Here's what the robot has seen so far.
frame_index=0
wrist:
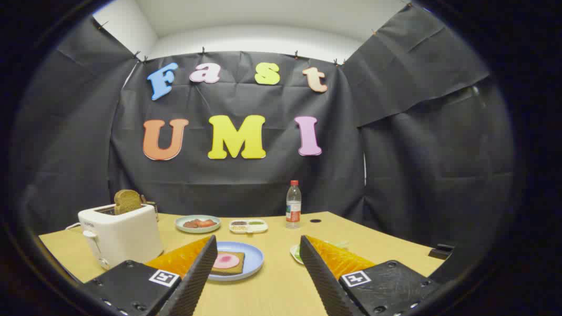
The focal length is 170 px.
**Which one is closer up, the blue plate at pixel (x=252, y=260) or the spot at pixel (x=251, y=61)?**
The blue plate at pixel (x=252, y=260)

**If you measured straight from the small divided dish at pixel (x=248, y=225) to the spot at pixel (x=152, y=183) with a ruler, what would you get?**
67.6 cm

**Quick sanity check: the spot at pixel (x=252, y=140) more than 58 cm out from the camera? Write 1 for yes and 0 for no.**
1

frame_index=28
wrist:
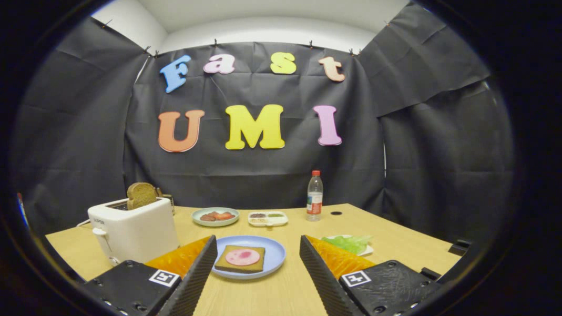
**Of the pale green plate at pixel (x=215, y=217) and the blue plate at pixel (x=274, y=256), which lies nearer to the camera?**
The blue plate

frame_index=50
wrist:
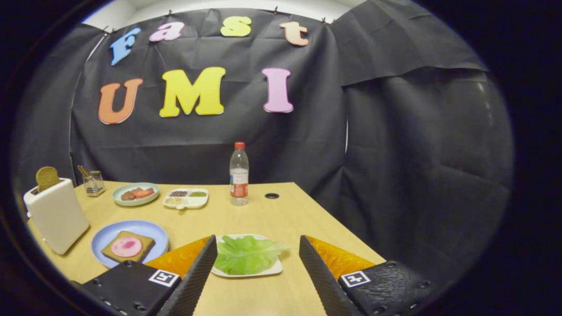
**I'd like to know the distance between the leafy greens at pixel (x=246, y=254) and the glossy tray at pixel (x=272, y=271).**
6.6 cm

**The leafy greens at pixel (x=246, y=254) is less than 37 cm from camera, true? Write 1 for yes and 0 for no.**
1

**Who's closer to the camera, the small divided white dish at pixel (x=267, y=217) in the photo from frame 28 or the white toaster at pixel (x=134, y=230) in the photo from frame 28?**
The white toaster

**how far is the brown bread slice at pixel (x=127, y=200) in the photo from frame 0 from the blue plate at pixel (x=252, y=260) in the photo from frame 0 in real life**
34.8 cm

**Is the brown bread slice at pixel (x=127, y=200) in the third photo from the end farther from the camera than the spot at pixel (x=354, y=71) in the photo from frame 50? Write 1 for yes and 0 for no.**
0

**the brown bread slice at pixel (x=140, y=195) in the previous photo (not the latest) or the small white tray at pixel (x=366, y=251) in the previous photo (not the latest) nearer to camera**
The brown bread slice

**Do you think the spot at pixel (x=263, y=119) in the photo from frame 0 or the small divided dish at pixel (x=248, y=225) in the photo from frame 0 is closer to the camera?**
The small divided dish at pixel (x=248, y=225) in the photo from frame 0

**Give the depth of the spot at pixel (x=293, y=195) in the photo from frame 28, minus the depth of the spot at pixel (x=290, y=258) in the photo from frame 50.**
71.9 cm

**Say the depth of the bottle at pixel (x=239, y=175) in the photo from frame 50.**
52.9 cm

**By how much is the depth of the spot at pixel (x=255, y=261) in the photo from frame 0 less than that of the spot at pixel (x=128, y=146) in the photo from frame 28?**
41.4 cm

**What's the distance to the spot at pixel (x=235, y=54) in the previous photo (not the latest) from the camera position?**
101.9 cm

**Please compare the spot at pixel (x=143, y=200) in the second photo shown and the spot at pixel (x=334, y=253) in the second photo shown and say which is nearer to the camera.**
The spot at pixel (x=334, y=253) in the second photo shown

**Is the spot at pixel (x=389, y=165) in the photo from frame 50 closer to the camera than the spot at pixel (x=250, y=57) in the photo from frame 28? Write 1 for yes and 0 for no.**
1

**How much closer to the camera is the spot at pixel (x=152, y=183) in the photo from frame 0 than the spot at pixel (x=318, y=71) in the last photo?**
12.5 cm

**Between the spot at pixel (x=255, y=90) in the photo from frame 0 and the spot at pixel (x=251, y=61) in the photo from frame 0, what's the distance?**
33.3 cm

